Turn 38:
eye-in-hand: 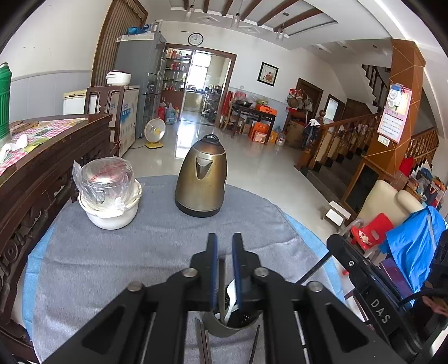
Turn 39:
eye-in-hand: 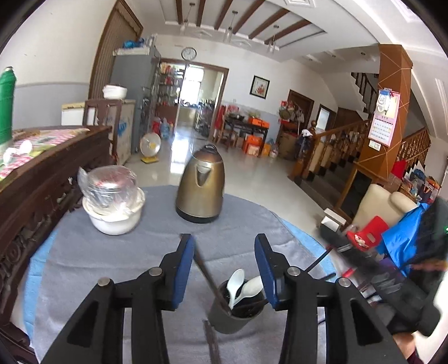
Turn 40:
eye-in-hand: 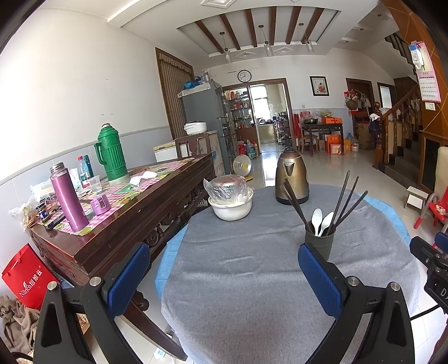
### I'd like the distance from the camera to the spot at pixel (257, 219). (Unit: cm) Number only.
64.4

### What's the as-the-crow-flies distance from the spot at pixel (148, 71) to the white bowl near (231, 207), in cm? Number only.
235.9

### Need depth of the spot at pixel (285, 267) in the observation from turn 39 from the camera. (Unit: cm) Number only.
8.3

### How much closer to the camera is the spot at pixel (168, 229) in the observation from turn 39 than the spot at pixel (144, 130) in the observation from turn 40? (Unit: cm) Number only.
143.5

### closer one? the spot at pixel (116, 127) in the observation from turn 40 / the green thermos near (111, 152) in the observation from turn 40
green thermos near (111, 152) in the observation from turn 40

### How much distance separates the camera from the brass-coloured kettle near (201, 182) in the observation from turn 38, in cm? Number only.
47.4

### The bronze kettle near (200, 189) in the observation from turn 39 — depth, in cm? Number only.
49.8

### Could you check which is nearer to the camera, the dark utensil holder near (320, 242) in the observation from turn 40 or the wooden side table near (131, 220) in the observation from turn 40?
dark utensil holder

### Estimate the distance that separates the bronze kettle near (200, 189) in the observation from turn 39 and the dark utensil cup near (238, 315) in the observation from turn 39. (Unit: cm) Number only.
34.7

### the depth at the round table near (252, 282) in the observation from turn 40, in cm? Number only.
37.1

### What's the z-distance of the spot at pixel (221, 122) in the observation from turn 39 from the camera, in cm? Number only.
409.9

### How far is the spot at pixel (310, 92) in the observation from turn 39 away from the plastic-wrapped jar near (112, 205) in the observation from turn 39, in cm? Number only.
545.8

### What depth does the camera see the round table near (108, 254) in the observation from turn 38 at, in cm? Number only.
31.7

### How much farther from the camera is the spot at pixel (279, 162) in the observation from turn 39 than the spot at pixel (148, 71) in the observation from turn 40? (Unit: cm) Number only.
219.0

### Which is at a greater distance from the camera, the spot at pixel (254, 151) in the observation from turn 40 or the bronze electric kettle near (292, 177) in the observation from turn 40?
spot at pixel (254, 151) in the observation from turn 40

